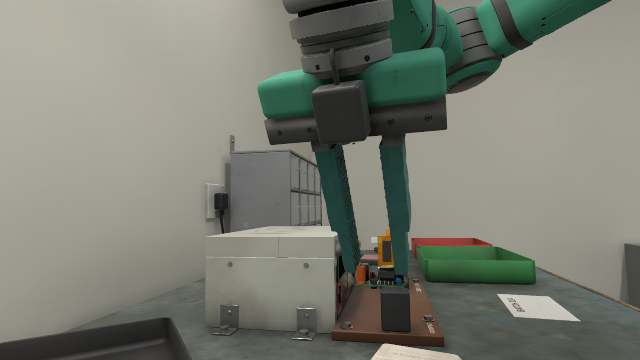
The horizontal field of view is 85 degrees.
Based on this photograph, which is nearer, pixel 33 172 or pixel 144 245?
pixel 33 172

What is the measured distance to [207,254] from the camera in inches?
17.77

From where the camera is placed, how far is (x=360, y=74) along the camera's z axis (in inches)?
8.82

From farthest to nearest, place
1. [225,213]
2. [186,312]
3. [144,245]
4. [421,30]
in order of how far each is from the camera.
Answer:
[225,213] → [144,245] → [186,312] → [421,30]

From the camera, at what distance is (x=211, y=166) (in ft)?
2.801

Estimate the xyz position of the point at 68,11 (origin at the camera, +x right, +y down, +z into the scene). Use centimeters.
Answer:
(-34.8, -23.3, 48.2)

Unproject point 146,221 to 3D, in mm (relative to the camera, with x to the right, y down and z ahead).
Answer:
(-310, 74, 621)

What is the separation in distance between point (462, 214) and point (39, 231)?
5.646 ft

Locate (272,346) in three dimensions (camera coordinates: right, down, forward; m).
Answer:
(-0.052, 0.182, 0.380)

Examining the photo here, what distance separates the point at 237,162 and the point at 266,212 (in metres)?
0.151

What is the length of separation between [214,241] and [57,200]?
21.5 centimetres

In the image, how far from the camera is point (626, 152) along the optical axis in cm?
164.6

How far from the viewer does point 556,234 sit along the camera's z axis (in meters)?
1.679

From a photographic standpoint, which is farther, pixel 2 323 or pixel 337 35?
pixel 2 323

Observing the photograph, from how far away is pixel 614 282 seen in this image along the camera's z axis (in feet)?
5.304

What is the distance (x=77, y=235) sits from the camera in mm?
484

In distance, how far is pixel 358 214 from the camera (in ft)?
6.157

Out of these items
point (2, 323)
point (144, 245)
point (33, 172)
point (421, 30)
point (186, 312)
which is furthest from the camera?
point (144, 245)

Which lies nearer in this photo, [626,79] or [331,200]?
[331,200]

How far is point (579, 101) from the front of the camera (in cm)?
170.2

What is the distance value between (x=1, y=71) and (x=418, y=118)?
0.466m

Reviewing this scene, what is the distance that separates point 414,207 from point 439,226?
157 millimetres

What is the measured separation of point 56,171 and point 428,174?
164.1cm
